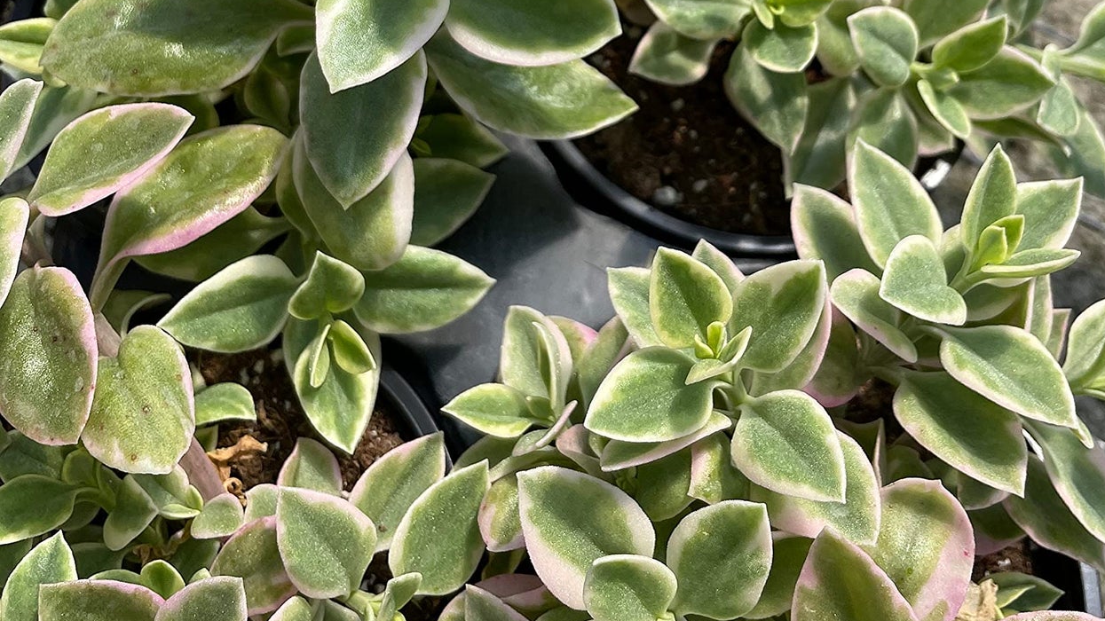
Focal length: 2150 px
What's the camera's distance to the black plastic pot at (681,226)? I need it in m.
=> 0.529m
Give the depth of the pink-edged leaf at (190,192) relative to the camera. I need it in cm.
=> 45.8cm
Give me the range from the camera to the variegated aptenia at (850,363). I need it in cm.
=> 46.8cm
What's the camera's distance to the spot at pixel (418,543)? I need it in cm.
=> 44.6cm
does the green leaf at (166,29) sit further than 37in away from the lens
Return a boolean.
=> false
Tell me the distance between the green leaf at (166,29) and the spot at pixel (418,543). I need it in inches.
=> 4.7in
